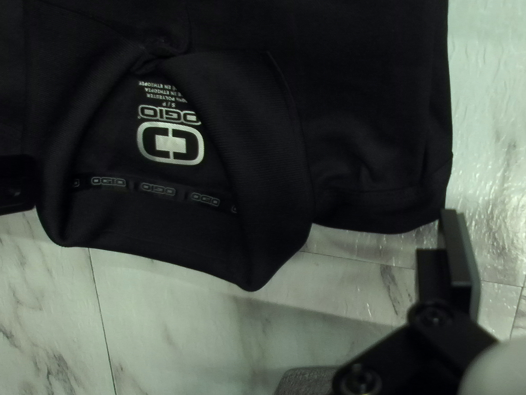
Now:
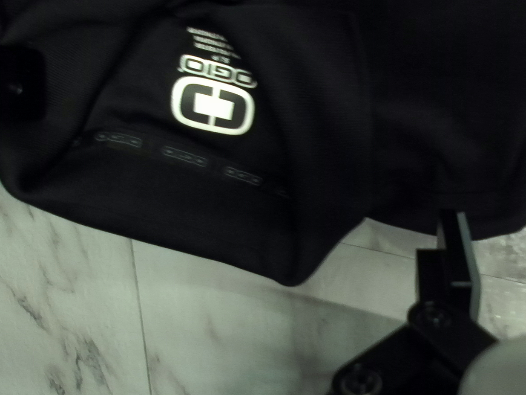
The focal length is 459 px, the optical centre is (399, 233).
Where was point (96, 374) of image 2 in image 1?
[66, 388]
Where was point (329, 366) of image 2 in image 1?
[276, 363]
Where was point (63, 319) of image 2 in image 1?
[32, 336]
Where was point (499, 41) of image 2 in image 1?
[379, 62]
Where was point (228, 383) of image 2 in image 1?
[187, 387]
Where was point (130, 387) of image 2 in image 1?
out of view
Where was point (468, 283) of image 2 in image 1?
on the gripper
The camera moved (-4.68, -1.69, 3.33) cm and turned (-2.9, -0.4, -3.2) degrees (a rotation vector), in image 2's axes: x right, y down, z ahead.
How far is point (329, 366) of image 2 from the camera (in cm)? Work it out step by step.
In image 1: (276, 363)
Lens distortion: small
Without the rotation = (276, 363) rotated by (2.9, 0.4, 3.2) degrees = (275, 331)
Parallax in x = 275 - 329 = -54 px
Pixels from centre = 275 - 399 = -124 px
Depth = (focal length * move right - pixels from centre * move ahead) / parallax = (459 * (-4.68) - (-124) * 3.33) / (-54) = (-2148.12 - (-412.92)) / (-54) = -1735.2 / (-54) = 32.1 cm
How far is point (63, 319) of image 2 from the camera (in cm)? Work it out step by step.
In image 1: (32, 336)
Lens distortion: small
Without the rotation = (32, 336) rotated by (2.9, 0.4, 3.2) degrees = (36, 291)
Parallax in y = 291 - 319 = -28 px
Pixels from centre = 291 - 233 = 58 px
Depth = (focal length * move down - pixels from centre * move ahead) / parallax = (459 * (-1.69) - 58 * 3.33) / (-28) = (-775.71 - 193.14) / (-28) = -968.85 / (-28) = 34.6 cm
